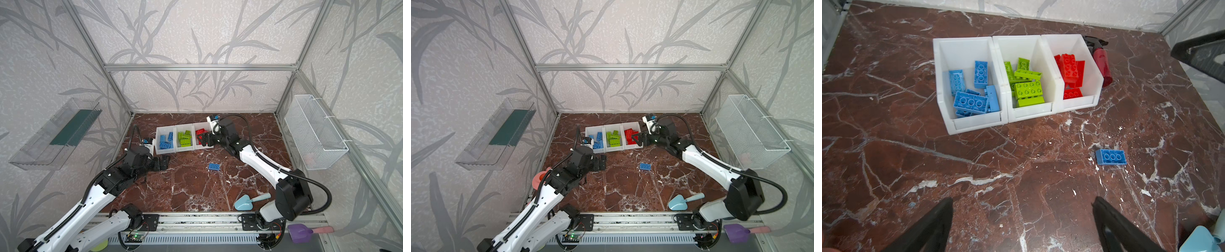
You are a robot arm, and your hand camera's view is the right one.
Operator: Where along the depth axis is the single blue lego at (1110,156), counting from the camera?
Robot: Approximately 33.3 cm.
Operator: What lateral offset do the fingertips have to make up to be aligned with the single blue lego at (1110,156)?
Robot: 21.1 cm right, more or less.
